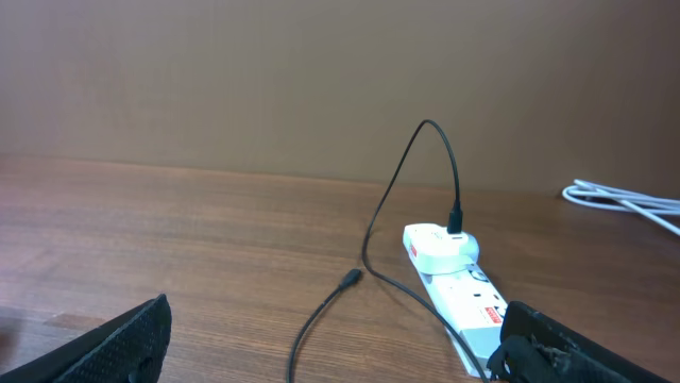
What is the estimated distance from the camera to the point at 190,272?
0.39 m

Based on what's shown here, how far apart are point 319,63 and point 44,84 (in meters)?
0.53

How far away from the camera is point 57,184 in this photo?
592 millimetres

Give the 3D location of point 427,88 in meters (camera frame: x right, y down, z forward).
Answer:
(0.148, -0.166, 0.561)

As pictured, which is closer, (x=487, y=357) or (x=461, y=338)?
(x=487, y=357)

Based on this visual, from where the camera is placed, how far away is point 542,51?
20.33 inches

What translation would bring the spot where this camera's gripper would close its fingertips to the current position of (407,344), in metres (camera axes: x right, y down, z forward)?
(0.064, 0.104, 0.216)

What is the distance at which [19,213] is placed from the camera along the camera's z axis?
0.50 meters

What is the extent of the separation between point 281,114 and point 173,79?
20.0cm

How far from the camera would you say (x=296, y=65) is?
570 mm

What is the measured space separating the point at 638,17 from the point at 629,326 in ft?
1.40

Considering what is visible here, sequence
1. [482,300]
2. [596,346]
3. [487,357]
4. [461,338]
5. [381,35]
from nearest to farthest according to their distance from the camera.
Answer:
1. [596,346]
2. [487,357]
3. [461,338]
4. [482,300]
5. [381,35]

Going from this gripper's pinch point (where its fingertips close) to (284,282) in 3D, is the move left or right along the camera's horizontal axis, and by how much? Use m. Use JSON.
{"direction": "left", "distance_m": 0.058}

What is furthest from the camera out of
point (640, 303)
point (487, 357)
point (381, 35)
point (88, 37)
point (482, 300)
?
point (88, 37)

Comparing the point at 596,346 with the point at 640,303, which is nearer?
the point at 596,346

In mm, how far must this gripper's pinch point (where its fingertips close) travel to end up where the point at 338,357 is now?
228

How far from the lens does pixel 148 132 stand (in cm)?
65.8

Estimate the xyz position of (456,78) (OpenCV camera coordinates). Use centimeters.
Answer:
(19.1, -17.9, 54.8)

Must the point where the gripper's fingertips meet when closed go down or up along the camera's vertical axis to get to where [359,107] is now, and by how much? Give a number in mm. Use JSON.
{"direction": "up", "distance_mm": 176}

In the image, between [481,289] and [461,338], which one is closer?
[461,338]

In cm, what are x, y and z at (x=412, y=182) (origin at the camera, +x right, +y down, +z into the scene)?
(14.0, -1.5, 63.4)

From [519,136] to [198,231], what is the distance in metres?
0.53

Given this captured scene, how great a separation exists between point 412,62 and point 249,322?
44.5 centimetres

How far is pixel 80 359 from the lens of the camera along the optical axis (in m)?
0.06

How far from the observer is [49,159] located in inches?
27.44

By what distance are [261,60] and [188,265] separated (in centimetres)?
35.2

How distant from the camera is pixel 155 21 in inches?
22.33
